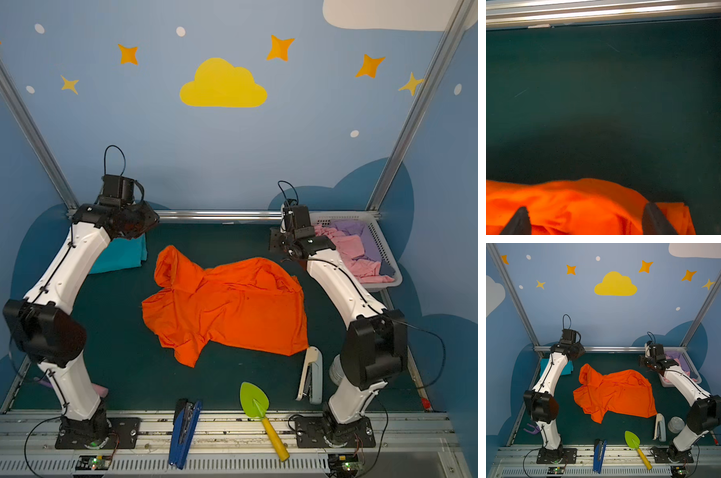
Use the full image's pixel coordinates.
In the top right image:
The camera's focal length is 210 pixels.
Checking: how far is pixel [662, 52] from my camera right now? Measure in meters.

0.371 m, roughly.

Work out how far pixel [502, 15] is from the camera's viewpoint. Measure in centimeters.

About 33.8 cm from the camera.

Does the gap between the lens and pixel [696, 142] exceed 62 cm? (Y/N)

N

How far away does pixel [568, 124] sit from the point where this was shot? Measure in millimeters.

Depth: 347 mm.

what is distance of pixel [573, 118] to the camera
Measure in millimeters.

349 mm.

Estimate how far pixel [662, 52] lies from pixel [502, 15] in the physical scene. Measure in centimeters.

I get 28.0 cm.

